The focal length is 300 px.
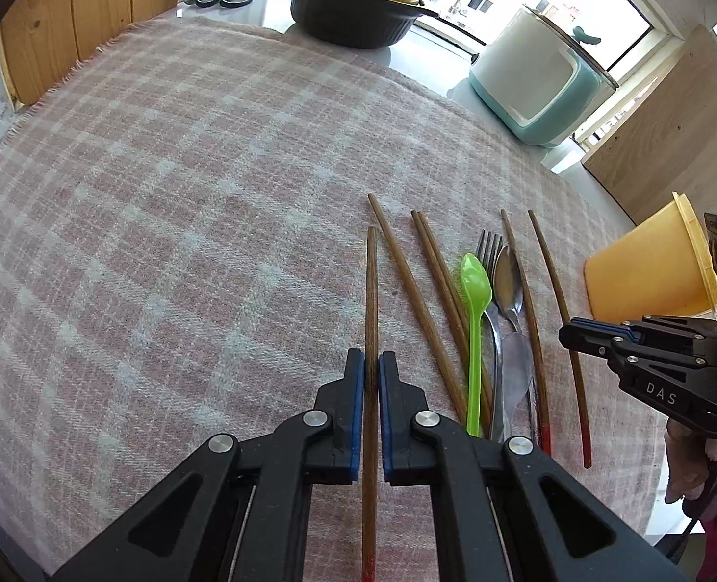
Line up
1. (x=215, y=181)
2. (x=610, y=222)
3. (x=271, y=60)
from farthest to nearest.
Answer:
1. (x=610, y=222)
2. (x=271, y=60)
3. (x=215, y=181)

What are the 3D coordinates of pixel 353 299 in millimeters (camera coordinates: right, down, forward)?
(-3, 4, 165)

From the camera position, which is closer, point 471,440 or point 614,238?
point 471,440

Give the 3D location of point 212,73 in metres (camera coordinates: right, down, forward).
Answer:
(-0.129, -0.187, 0.189)

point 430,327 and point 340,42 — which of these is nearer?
point 430,327

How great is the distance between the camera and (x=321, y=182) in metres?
0.183

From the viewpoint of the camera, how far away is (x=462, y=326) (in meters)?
0.178

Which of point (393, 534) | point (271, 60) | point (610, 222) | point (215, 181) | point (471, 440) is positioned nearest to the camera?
point (471, 440)

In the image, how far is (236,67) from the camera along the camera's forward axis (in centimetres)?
19.8

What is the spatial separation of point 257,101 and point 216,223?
11.5 cm

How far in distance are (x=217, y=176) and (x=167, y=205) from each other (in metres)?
0.036

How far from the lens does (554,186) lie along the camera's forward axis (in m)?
0.290

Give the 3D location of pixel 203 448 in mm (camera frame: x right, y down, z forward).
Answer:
(-41, 42, 64)

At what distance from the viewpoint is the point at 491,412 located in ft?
0.538

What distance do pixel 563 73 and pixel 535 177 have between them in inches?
5.15

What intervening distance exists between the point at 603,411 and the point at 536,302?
0.147m

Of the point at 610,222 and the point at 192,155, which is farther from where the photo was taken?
the point at 610,222

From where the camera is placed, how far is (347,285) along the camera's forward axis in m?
0.166

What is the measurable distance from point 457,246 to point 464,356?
7.7cm

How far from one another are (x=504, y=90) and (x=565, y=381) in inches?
12.69

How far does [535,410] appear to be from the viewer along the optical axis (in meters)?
0.179

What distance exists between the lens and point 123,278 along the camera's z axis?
0.413 ft

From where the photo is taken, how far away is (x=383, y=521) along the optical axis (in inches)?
5.02
